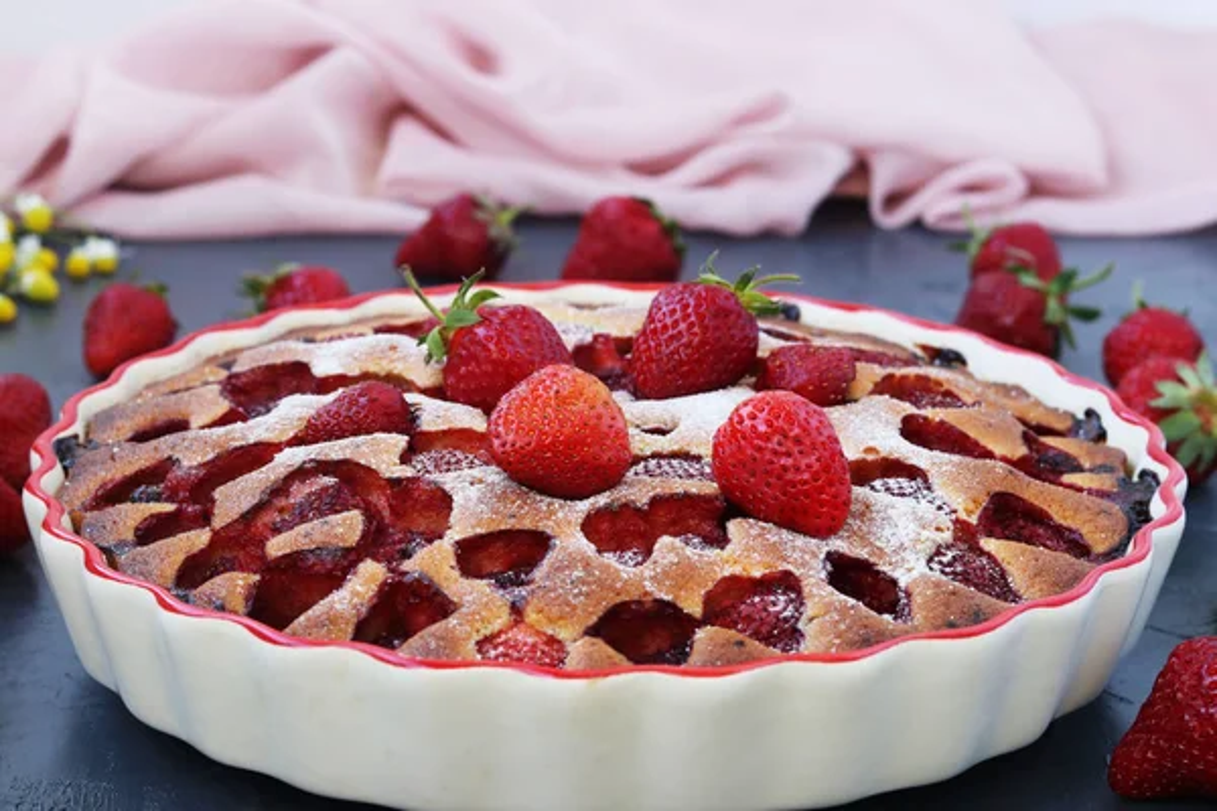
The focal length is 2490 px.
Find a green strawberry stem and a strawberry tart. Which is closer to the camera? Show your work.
Green strawberry stem: at (747, 286), depth ≈ 63.7 cm
Strawberry tart: at (599, 485), depth ≈ 57.9 cm
Depths: 57.9 < 63.7
Closer to the camera: strawberry tart
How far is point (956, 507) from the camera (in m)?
0.594
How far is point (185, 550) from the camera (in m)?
0.577
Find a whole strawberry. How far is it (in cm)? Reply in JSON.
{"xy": [700, 335], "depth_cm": 62.8}
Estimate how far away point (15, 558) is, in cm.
67.1
